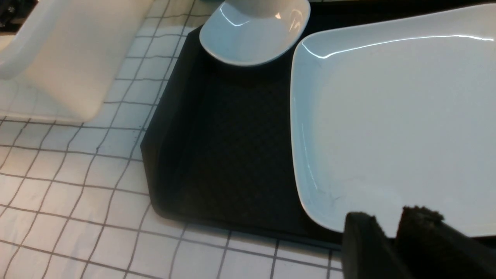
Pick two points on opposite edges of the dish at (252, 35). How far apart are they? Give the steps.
Actual size ~ 12.7 cm
Edges: (200, 33), (302, 33)
Size in the image = 302 - 200 = 102 px
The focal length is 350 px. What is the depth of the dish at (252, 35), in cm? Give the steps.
Depth = focal length * actual size / size in the image = 350 * 12.7 / 102 = 43.6 cm
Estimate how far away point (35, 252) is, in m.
0.397
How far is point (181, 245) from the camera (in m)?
0.357
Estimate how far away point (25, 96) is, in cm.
42.3
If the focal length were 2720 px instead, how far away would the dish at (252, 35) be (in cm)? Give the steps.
Depth = focal length * actual size / size in the image = 2720 * 12.7 / 102 = 338.7 cm
